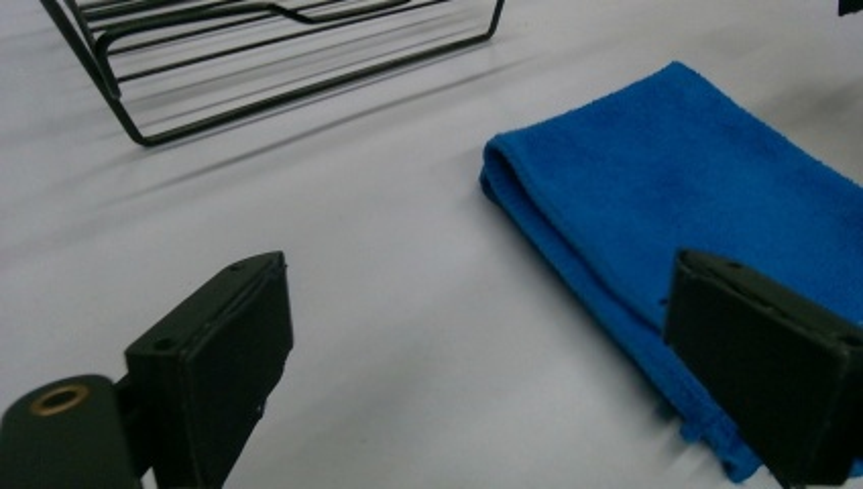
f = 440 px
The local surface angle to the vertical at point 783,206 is 88 degrees.
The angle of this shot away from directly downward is 35 degrees.
